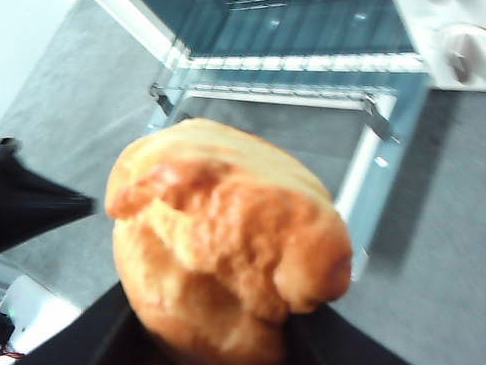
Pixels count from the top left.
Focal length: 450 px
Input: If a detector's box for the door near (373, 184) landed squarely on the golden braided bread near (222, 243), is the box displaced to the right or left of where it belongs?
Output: Left
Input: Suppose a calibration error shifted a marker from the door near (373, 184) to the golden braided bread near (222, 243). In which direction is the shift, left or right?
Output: Left
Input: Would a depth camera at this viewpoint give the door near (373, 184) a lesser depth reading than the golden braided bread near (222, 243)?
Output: No
